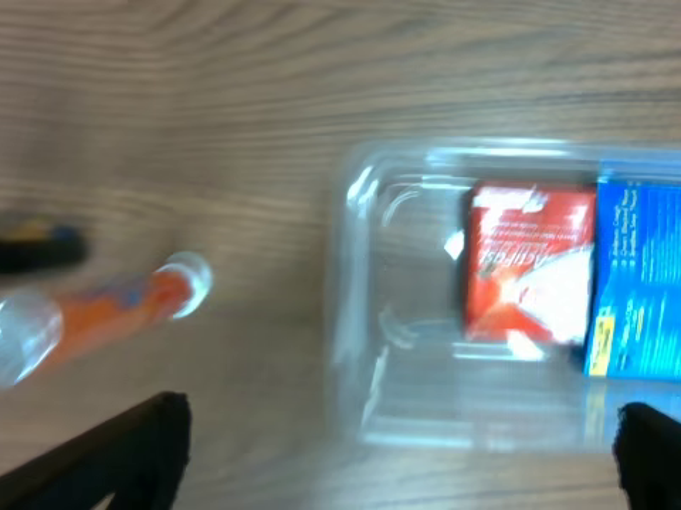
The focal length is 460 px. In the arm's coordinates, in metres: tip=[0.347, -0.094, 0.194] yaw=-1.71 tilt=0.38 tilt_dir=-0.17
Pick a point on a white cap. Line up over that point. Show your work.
White cap: pixel (10, 340)
Spot straight below the gripper: (397, 286)
Error right in the picture: about -0.137 m
Error up in the picture: about -0.001 m
Picture right, in the arm's axes = (cos(yaw), sin(yaw)) = (cos(-1.71), sin(-1.71)) = (-0.139, -0.990)
Picture up, in the arm's axes = (-sin(yaw), cos(yaw)) = (0.990, -0.139)
Move = error right * picture right + error up * picture up = -0.137 * (-0.139, -0.990) + (-0.001) * (0.990, -0.139) = (0.018, 0.136) m
Goal = tip + move = (0.347, -0.094) + (0.018, 0.136) = (0.365, 0.042) m
Distance to move = sqrt(0.018^2 + 0.136^2) = 0.137 m
Lined up already (within 0.02 m)? 0.137 >= 0.02, so no
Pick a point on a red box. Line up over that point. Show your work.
Red box: pixel (527, 269)
Spot straight below the gripper: (397, 286)
Error right in the picture: about 0.073 m
Error up in the picture: about 0.015 m
Picture right, in the arm's axes = (cos(yaw), sin(yaw)) = (cos(-1.71), sin(-1.71)) = (-0.139, -0.990)
Picture up, in the arm's axes = (-sin(yaw), cos(yaw)) = (0.990, -0.139)
Move = error right * picture right + error up * picture up = 0.073 * (-0.139, -0.990) + 0.015 * (0.990, -0.139) = (0.005, -0.074) m
Goal = tip + move = (0.347, -0.094) + (0.005, -0.074) = (0.352, -0.168) m
Distance to move = sqrt(0.005^2 + (-0.074)^2) = 0.074 m
Lined up already (within 0.02 m)? 0.074 >= 0.02, so no
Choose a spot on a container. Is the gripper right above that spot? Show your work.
Container: pixel (359, 306)
Spot straight below the gripper: (397, 286)
Error right in the picture: about -0.024 m
Error up in the picture: about -0.013 m
Picture right, in the arm's axes = (cos(yaw), sin(yaw)) = (cos(-1.71), sin(-1.71)) = (-0.139, -0.990)
Picture up, in the arm's axes = (-sin(yaw), cos(yaw)) = (0.990, -0.139)
Move = error right * picture right + error up * picture up = -0.024 * (-0.139, -0.990) + (-0.013) * (0.990, -0.139) = (-0.010, 0.026) m
Goal = tip + move = (0.347, -0.094) + (-0.010, 0.026) = (0.337, -0.068) m
Distance to move = sqrt((-0.010)^2 + 0.026^2) = 0.028 m
Lined up (within 0.02 m)? 0.028 >= 0.02, so no
